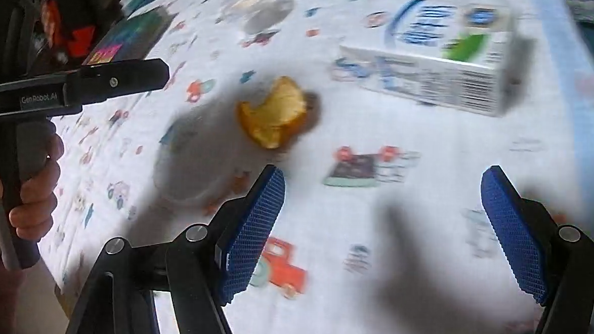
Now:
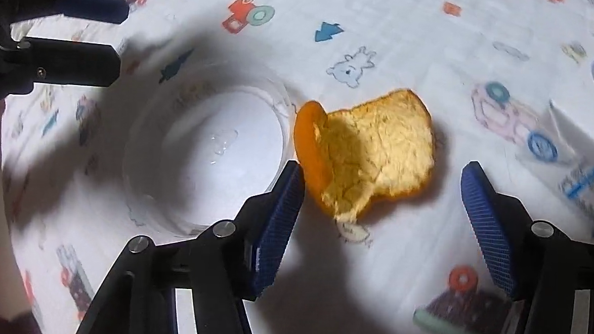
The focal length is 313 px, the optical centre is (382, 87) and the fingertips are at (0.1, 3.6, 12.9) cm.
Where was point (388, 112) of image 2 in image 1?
[280, 94]
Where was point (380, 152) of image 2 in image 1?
[281, 112]
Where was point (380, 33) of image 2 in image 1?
[274, 64]
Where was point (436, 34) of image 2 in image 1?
[305, 50]
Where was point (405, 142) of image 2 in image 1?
[290, 102]
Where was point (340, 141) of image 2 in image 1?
[260, 113]
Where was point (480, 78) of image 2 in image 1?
[331, 60]
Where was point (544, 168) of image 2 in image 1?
[370, 82]
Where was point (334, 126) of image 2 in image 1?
[259, 111]
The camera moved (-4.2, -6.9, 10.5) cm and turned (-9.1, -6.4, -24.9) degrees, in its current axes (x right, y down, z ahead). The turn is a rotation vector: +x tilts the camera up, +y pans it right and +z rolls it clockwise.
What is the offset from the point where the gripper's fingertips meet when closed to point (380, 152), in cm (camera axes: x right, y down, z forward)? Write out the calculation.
Match in image 1: (281, 112)
Lens distortion: small
Corrected for the turn = (281, 112) rotated by (9.1, 6.4, 24.9) degrees = (326, 27)
Parallax in y = 27 - 152 = -125 px
Pixels from centre = 27 - 87 = -60 px
Depth = (focal length · move down - pixels from centre · move ahead) / parallax = (313 · (-6.9) - (-60) · 10.5) / (-125) = (-2159.7 - (-630)) / (-125) = -1529.7 / (-125) = 12.2 cm
Right of the camera = (x - centre x) · depth / focal length = (380 - 382) · 12.2 / 313 = -0.1 cm
Down from the camera = (y - centre y) · depth / focal length = (152 - 87) · 12.2 / 313 = 2.5 cm
Offset = (right, down, depth) - fingertips = (-0.1, 2.5, 12.2) - (0.1, 3.6, 12.9) = (-0.2, -1.1, -0.7) cm
Between the fingers? maybe
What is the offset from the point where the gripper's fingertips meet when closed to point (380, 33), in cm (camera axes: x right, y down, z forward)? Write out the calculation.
Match in image 1: (274, 64)
Lens distortion: too large to triangulate
Depth ≈ 18.0 cm
Right of the camera = (x - centre x) · depth / focal length = (380 - 382) · 18.0 / 313 = -0.1 cm
Down from the camera = (y - centre y) · depth / focal length = (33 - 87) · 18.0 / 313 = -3.1 cm
Offset = (right, down, depth) - fingertips = (-0.1, -3.1, 18.0) - (0.1, 3.6, 12.9) = (-0.2, -6.7, 5.1) cm
Between the fingers? no
